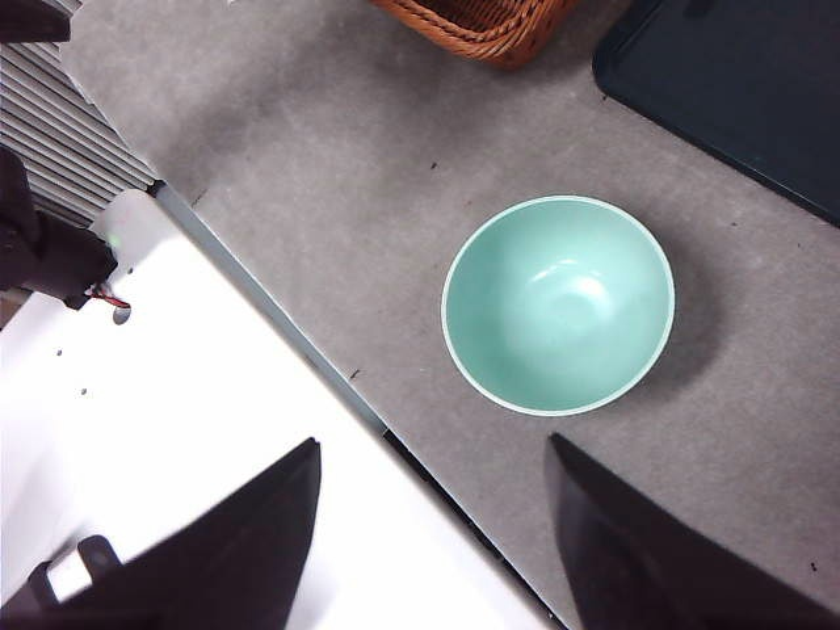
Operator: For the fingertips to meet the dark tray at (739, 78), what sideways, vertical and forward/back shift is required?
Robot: right by 18.6 cm, up by 7.5 cm and forward by 28.0 cm
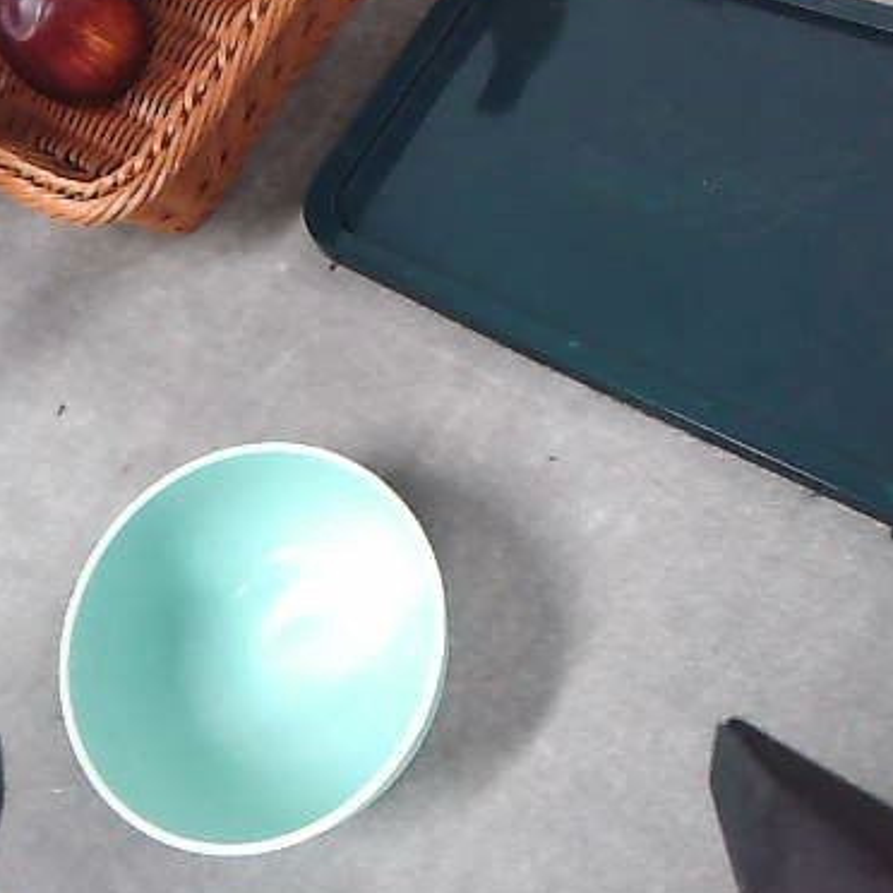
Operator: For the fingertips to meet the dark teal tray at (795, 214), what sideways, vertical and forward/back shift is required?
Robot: right by 14.4 cm, up by 3.0 cm and forward by 26.3 cm
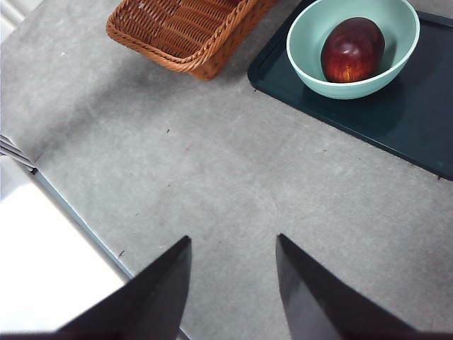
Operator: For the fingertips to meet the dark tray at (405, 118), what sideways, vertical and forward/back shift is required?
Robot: right by 16.9 cm, up by 0.4 cm and forward by 20.7 cm
